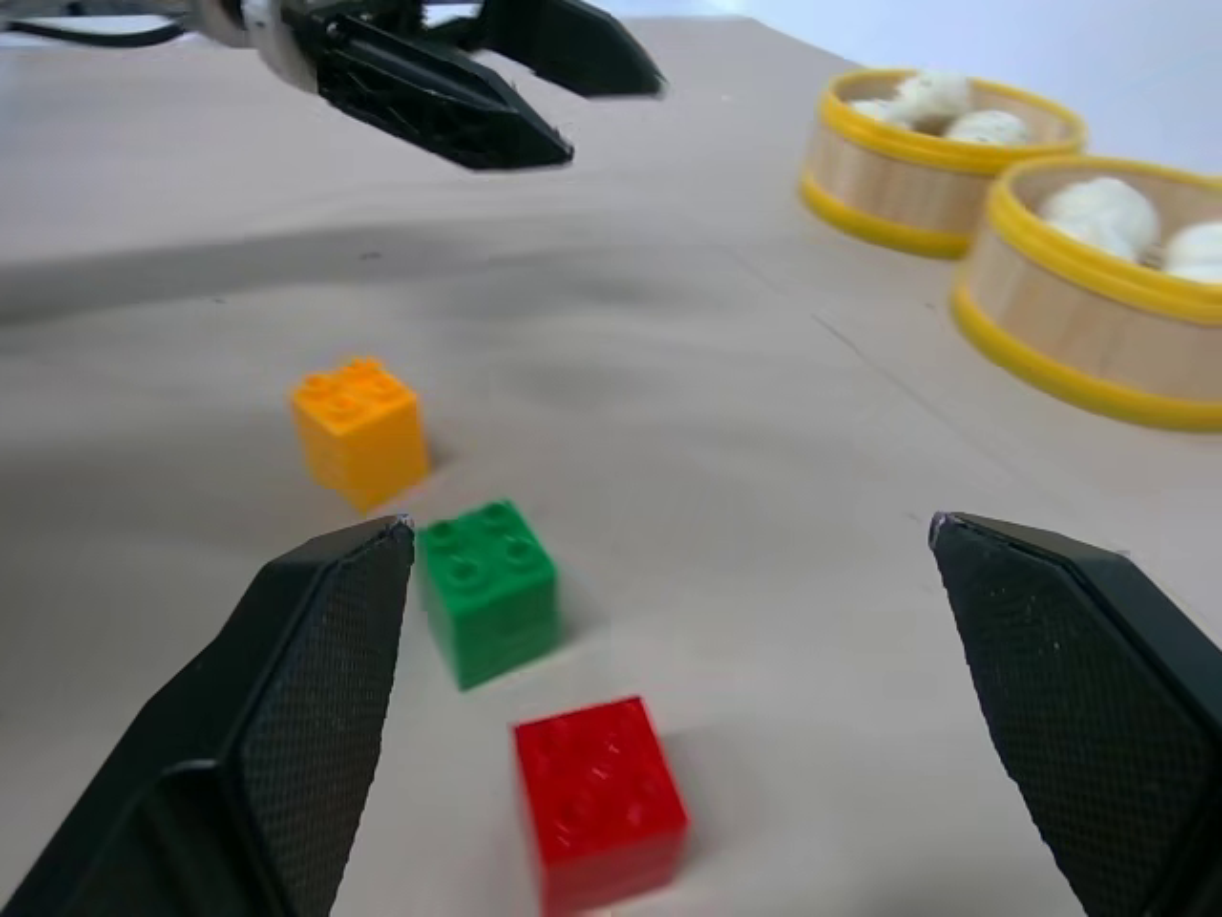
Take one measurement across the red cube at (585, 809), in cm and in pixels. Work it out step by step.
Actual size ≈ 3.1 cm
Edge pixels: (527, 824), (677, 787)
Size in pixels = sqrt((677 - 527)^2 + (824 - 787)^2) = 154 px
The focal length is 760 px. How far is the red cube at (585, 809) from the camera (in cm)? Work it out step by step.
Depth = focal length * actual size / size in pixels = 760 * 3.1 / 154 = 15.3 cm
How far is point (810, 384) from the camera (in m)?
0.33
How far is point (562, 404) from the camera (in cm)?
29.9
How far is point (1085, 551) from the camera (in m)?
0.08
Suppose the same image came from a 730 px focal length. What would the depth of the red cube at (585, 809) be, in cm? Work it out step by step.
Depth = focal length * actual size / size in pixels = 730 * 3.1 / 154 = 14.7 cm
